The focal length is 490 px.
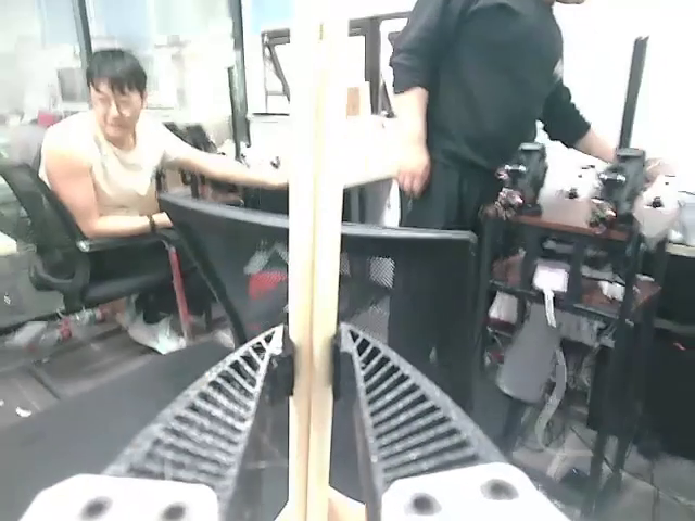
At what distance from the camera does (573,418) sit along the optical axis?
1.414 meters

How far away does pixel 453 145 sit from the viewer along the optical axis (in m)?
0.955

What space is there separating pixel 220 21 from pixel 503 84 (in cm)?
235.2

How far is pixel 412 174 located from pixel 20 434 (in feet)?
2.400

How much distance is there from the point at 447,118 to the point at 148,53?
2.408 meters

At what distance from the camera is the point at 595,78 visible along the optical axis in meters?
1.545

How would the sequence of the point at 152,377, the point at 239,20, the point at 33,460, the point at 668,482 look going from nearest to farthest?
1. the point at 33,460
2. the point at 152,377
3. the point at 668,482
4. the point at 239,20

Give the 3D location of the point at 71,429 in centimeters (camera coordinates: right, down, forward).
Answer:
(-34.7, 22.6, 63.5)

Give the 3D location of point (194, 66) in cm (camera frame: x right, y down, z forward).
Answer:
(-84.2, -107.3, 284.6)

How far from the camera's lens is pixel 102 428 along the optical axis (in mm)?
637

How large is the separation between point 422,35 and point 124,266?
1268 mm

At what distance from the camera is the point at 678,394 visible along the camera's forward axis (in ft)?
4.064

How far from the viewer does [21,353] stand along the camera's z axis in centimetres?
201.6

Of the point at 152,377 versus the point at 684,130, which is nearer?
the point at 152,377

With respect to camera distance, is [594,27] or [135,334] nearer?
[594,27]

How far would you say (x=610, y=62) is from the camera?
1.498 m

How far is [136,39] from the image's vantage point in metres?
2.746

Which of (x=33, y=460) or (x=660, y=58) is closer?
(x=33, y=460)

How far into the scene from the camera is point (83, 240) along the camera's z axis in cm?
153.4

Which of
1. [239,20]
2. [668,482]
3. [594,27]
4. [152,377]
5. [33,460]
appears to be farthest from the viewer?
[239,20]

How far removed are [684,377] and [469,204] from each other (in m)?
0.751

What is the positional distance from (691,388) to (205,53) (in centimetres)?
273.7

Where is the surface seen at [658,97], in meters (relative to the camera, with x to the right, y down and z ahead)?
(0.905, -0.446, 1.408)
